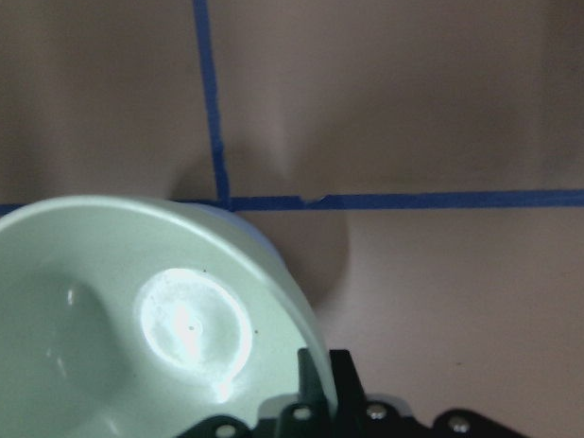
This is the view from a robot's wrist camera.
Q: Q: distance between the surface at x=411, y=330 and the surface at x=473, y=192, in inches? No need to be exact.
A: Around 4 inches, point to point.
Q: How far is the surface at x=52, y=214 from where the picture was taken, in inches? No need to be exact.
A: The surface at x=52, y=214 sits about 6 inches away.
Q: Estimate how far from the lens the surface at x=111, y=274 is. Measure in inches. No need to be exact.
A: It's roughly 8 inches from the lens.
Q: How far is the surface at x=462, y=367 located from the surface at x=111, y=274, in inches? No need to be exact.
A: Around 9 inches.
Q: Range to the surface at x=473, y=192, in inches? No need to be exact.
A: Estimated at 10 inches.
